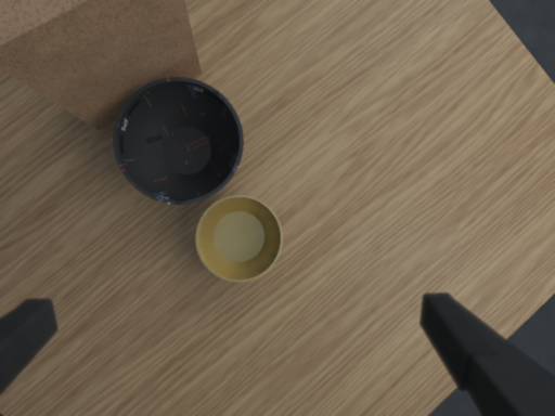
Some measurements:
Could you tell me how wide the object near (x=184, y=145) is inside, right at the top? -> roughly 12.2 centimetres
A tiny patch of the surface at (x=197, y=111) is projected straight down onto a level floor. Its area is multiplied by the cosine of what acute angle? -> roughly 52°
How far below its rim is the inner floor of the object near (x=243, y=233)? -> roughly 4.1 centimetres
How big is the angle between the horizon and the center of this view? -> roughly 84°
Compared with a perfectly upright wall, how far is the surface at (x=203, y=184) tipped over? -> roughly 35°
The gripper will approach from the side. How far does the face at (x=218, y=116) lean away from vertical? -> roughly 30°
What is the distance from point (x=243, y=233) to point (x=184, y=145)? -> roughly 12.3 centimetres
